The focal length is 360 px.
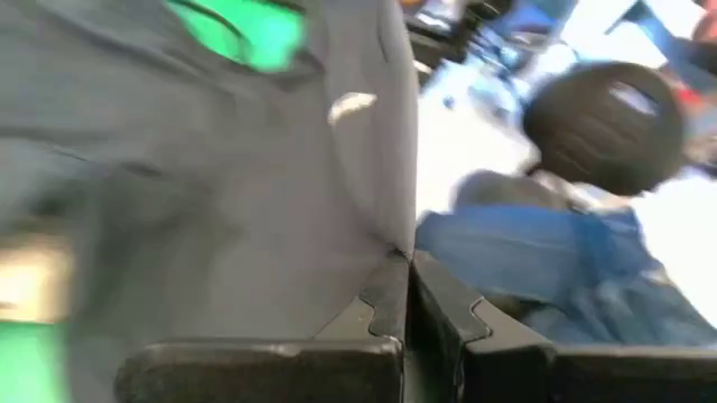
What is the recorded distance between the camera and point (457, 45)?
2.192 feet

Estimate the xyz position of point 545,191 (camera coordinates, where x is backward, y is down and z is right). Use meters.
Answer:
(-0.996, -0.037, 0.506)

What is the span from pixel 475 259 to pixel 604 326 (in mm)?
286

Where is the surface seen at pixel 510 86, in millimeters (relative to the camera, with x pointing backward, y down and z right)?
(-2365, -778, 975)

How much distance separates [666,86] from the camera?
2.790 ft

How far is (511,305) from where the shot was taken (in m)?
0.776

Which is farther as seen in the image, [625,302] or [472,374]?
[625,302]

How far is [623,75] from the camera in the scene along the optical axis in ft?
2.897

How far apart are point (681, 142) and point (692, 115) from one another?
67 millimetres

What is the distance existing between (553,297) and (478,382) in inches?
31.72

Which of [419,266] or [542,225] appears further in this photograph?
[542,225]

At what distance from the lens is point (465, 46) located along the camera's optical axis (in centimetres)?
66.9

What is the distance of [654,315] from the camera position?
666 millimetres

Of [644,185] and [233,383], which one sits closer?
[233,383]

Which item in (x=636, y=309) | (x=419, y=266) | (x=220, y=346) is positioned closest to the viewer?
(x=220, y=346)

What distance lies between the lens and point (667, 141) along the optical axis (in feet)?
2.765

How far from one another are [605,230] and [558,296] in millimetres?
163

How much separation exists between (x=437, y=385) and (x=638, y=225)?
83.7 cm

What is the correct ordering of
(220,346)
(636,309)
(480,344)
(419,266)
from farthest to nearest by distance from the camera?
(636,309) > (419,266) > (480,344) > (220,346)

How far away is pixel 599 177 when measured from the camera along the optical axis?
0.911 meters

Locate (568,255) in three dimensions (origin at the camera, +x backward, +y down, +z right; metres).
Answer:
(-0.727, 0.102, 0.418)

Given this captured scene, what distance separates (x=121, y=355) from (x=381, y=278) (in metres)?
0.287

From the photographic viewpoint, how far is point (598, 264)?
71.6 cm
